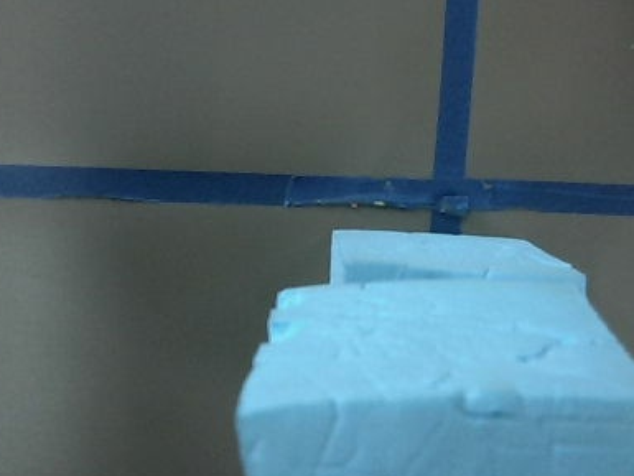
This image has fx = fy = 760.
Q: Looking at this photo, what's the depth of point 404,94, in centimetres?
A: approximately 22.7 centimetres
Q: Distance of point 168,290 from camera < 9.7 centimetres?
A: no
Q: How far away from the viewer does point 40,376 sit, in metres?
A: approximately 0.242 metres
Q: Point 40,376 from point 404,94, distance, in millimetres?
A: approximately 140 millimetres
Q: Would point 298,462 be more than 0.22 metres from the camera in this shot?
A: no
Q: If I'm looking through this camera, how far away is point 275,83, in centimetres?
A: approximately 22.7 centimetres
